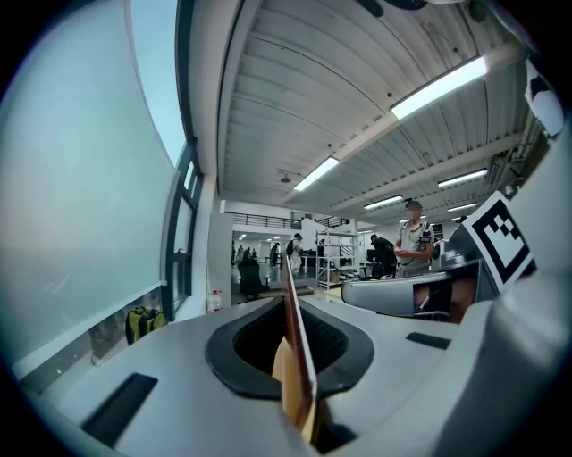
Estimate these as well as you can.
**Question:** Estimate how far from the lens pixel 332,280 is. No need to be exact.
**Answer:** 13 feet.

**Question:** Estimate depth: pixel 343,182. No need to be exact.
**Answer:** 10 feet.

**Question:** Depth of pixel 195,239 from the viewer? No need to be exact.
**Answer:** 7 feet.

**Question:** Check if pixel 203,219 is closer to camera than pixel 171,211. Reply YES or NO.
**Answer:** NO.

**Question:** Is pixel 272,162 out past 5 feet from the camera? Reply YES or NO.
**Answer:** YES.

